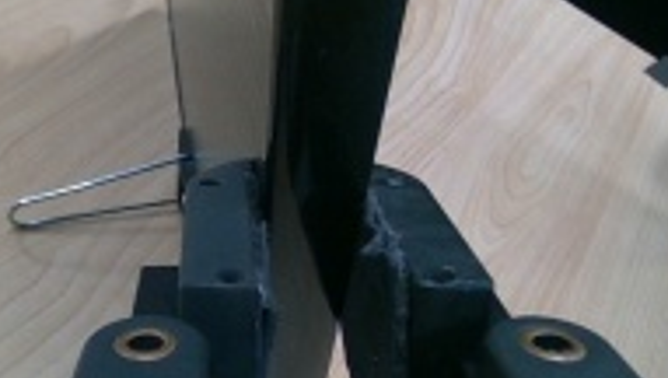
The point at (148, 92) is at a depth of 354 mm.
Looking at the point at (459, 190) and the point at (337, 285), the camera sits closer to the point at (337, 285).
From where the picture was taken, the point at (12, 194) is about 281 mm away.
The point at (354, 215) lies at roughly 92 mm from the camera.
The point at (627, 124) is at a depth of 532 mm.
Going straight from the point at (148, 92) to the point at (12, 194) covers 94 mm.
The range from the camera to the point at (288, 1) is 78 mm.
